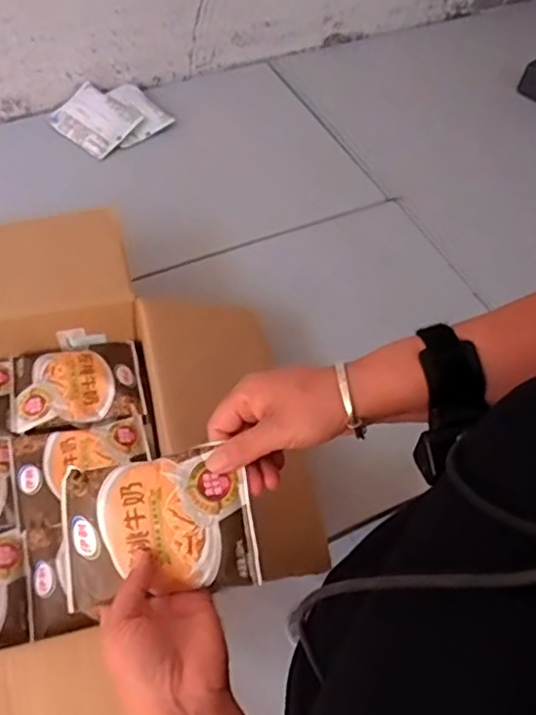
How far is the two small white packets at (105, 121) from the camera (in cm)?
99.3
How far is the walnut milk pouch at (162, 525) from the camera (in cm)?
43.4
